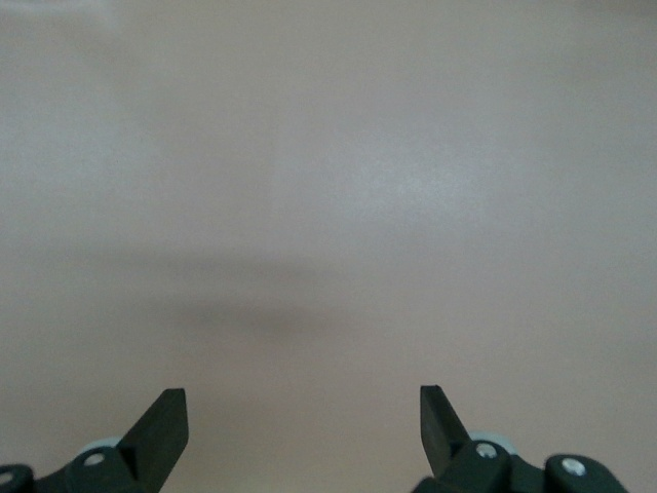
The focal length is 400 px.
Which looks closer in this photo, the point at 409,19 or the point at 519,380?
the point at 409,19

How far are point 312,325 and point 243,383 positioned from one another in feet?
0.49

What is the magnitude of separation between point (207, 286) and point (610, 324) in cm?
64.0

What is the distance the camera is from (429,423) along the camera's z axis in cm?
14.4

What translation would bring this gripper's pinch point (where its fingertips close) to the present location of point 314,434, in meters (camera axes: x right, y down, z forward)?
(-0.016, 0.247, 0.485)

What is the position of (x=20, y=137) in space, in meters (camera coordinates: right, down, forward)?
(-0.491, -0.175, 0.621)

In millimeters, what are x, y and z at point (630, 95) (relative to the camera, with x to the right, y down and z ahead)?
(451, -230, 592)

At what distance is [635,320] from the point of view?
0.62 meters

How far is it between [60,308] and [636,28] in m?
0.99

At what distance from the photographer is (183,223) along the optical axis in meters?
0.63

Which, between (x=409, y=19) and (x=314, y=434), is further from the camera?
(x=314, y=434)

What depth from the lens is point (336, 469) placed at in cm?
65.2

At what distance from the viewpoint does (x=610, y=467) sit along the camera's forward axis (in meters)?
0.64

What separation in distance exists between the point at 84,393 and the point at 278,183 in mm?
475

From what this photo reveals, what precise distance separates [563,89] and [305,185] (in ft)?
1.36

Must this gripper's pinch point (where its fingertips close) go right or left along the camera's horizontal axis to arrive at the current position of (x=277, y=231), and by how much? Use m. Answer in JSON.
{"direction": "left", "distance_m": 0.072}

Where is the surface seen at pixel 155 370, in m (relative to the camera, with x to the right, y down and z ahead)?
(-0.287, 0.200, 0.646)

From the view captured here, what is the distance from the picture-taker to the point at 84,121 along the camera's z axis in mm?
617

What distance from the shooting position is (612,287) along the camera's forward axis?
2.021ft

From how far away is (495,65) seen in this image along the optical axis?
594 mm

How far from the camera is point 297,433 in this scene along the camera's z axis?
0.65 metres

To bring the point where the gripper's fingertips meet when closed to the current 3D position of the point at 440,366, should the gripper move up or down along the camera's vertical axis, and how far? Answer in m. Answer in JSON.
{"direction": "down", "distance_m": 0.129}

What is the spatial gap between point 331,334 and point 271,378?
0.399 ft

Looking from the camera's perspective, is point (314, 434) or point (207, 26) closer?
point (207, 26)

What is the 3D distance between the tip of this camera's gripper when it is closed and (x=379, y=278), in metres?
0.47
